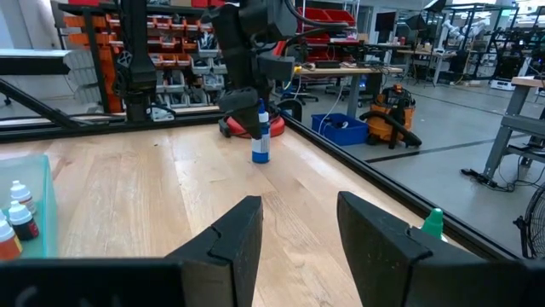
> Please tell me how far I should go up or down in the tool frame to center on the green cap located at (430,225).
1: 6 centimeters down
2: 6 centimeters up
1: 6 centimeters down
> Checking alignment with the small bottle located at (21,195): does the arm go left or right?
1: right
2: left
2: left
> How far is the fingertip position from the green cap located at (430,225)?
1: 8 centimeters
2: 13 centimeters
2: 13 centimeters
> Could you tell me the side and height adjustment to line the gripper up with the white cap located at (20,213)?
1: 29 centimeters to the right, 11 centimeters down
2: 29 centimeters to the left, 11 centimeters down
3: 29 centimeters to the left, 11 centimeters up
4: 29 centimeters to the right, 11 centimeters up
2: 29 centimeters to the left, 11 centimeters down
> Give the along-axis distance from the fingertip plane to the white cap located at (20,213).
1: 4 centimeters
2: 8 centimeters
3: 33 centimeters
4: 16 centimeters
4: 16 centimeters
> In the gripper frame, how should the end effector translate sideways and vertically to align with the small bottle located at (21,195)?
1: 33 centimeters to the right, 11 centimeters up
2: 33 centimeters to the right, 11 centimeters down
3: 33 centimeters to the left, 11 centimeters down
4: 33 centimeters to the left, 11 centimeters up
3: 33 centimeters to the left, 11 centimeters down
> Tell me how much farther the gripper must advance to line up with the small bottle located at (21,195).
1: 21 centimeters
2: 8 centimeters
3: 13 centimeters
1: 21 centimeters
